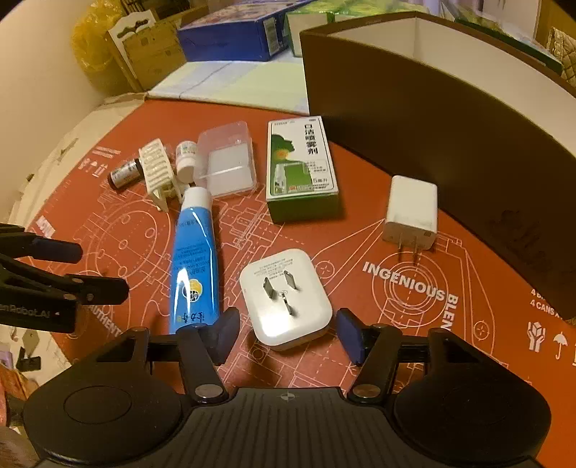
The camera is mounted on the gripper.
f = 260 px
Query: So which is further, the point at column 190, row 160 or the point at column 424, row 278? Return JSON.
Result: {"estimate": "point at column 190, row 160"}
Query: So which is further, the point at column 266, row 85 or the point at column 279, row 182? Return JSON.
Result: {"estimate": "point at column 266, row 85"}
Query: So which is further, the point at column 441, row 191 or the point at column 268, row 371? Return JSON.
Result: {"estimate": "point at column 441, row 191"}
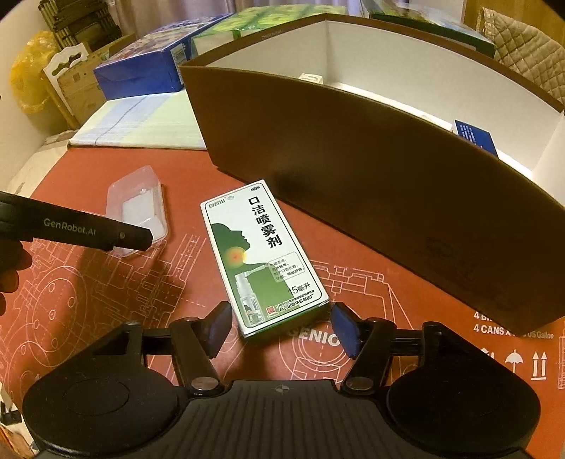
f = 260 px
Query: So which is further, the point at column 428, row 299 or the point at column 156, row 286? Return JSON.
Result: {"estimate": "point at column 156, row 286"}
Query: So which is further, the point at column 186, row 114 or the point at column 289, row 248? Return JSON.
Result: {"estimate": "point at column 186, row 114"}
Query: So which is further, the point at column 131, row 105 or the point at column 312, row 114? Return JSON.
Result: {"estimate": "point at column 131, row 105"}
